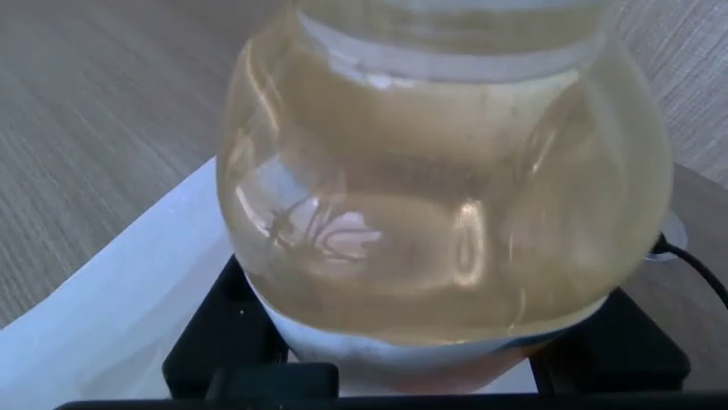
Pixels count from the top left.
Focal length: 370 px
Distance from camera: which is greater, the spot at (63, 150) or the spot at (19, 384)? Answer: The spot at (63, 150) is the more distant one.
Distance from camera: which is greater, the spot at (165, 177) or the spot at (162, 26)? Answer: The spot at (162, 26) is the more distant one.
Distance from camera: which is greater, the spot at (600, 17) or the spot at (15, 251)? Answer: The spot at (600, 17) is the more distant one.
